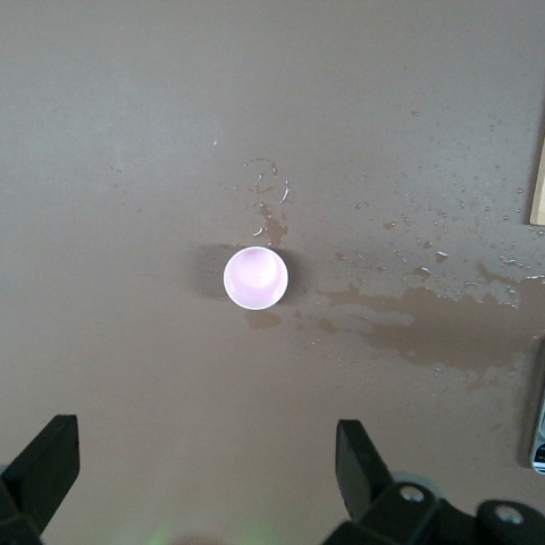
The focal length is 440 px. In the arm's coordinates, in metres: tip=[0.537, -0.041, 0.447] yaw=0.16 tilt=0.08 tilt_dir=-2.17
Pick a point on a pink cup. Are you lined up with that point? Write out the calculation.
Pink cup: at (257, 273)
Going straight down, the gripper lands at: (247, 275)
Offset right in the image ~ 0.014 m
Offset up in the image ~ 0.003 m
Image right, in the arm's axes = (cos(yaw), sin(yaw)) = (cos(0.16), sin(0.16)) = (0.987, 0.159)
Image up, in the arm's axes = (-sin(yaw), cos(yaw)) = (-0.159, 0.987)
Move = offset right * image right + offset up * image up = 0.014 * (0.987, 0.159) + 0.003 * (-0.159, 0.987) = (0.013, 0.005) m
Target = tip + move = (0.537, -0.041) + (0.013, 0.005) = (0.550, -0.036) m
Distance to move = sqrt(0.013**2 + 0.005**2) = 0.014 m
Lined up (within 0.02 m)? 0.014 < 0.02, so yes
